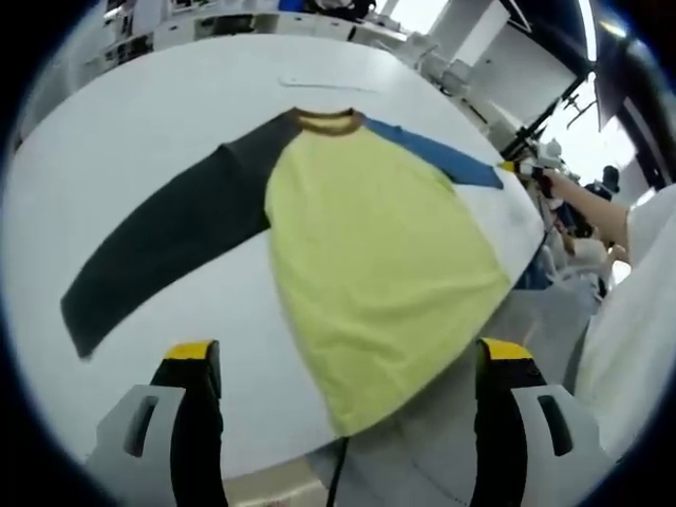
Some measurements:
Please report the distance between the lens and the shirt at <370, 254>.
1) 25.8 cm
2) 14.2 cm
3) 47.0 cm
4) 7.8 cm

1

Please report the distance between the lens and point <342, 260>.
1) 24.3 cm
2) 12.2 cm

1

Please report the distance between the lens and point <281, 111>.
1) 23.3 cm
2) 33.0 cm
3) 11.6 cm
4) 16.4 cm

2

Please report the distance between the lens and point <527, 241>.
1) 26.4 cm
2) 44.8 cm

2

